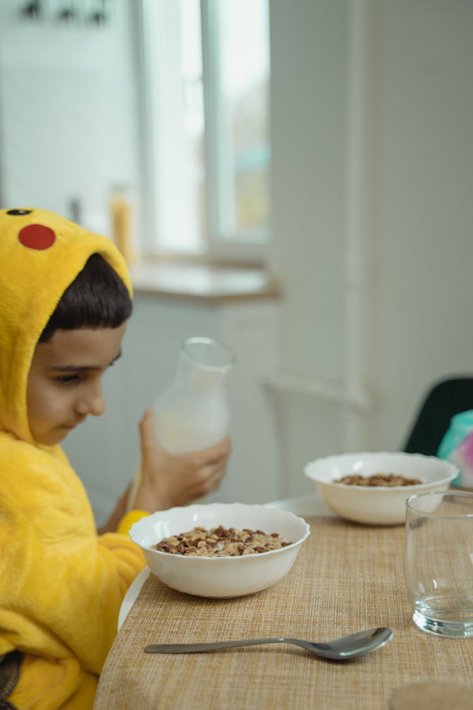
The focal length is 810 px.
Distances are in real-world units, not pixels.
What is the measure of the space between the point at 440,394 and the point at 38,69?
2230mm

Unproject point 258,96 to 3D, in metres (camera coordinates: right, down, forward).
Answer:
(0.08, -0.87, 2.74)

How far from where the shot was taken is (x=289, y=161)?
2.35 metres

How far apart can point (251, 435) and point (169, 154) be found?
1.36m

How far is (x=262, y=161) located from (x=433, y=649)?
2.29 m

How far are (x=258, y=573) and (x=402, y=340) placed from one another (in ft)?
4.53

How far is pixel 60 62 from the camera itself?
3129mm

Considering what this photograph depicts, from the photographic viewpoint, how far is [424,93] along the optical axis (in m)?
1.89

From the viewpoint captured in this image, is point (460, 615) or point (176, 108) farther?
point (176, 108)

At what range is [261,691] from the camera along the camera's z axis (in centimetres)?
63

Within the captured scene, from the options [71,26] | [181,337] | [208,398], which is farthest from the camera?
[71,26]

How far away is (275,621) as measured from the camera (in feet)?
2.45

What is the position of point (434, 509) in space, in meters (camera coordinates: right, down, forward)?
(0.20, 0.16, 0.83)

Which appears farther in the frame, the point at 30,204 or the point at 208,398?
the point at 30,204

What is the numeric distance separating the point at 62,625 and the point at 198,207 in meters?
2.41

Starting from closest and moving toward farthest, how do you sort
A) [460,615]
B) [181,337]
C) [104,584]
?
[460,615] → [104,584] → [181,337]

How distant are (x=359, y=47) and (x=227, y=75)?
923mm

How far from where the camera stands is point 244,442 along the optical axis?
95.2 inches

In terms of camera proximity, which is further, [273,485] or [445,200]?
[273,485]

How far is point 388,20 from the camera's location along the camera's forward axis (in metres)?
1.96

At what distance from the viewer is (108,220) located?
3.17m

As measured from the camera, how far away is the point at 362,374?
217 cm

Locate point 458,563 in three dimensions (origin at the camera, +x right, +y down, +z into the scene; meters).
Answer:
(0.20, 0.18, 0.72)
